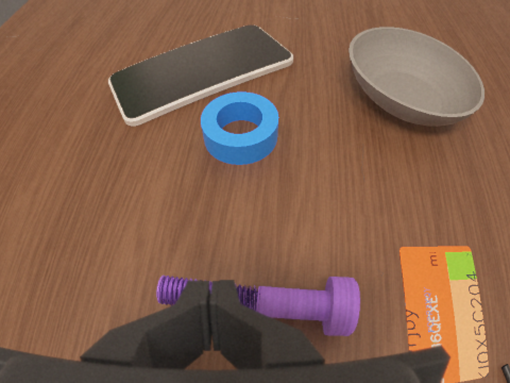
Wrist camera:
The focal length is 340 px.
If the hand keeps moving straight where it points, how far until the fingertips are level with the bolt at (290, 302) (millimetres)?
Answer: Around 40 mm to go.
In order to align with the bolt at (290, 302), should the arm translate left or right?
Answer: The bolt at (290, 302)? right.
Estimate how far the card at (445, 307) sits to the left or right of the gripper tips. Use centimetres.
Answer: 13.1 cm to the right to line up with the card at (445, 307).
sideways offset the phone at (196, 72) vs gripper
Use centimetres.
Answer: That's 2.6 cm to the left.
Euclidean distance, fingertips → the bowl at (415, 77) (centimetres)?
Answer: Estimated at 27.9 cm.
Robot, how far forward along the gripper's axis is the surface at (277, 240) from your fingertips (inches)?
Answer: The surface at (277, 240): 3.5 in.
